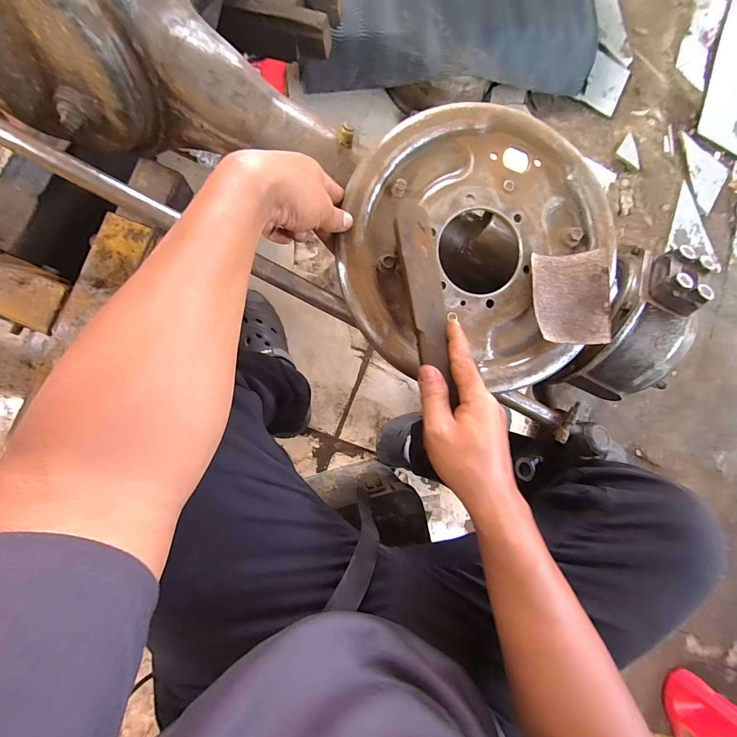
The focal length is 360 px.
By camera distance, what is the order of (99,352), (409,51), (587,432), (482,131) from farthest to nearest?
(409,51) → (587,432) → (482,131) → (99,352)

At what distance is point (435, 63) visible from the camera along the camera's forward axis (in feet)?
2.117

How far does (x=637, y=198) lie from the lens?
0.843m

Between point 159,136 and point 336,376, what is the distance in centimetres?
45.3

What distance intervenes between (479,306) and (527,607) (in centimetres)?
27.4

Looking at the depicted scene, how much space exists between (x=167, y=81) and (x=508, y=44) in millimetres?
627

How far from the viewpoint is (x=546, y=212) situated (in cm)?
39.4

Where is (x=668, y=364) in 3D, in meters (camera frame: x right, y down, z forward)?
(0.346, -0.005, 0.411)

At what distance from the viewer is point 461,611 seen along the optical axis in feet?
1.115

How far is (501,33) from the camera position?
650 mm

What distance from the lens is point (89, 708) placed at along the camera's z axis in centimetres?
12.2

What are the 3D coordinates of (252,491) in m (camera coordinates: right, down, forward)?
(-0.091, 0.097, 0.280)

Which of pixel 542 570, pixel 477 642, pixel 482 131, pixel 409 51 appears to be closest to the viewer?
pixel 542 570

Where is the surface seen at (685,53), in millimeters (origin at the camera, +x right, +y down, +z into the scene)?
(790, -785, 886)

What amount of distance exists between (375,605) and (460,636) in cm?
8.7

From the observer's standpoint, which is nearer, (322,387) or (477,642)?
(477,642)

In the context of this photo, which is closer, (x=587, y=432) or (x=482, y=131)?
(x=482, y=131)

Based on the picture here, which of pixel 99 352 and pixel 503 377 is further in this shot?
pixel 503 377

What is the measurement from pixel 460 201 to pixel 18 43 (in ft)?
1.420

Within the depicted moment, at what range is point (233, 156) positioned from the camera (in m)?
0.247

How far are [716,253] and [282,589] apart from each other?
1163mm

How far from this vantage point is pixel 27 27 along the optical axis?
30.8cm

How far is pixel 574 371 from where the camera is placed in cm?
43.3
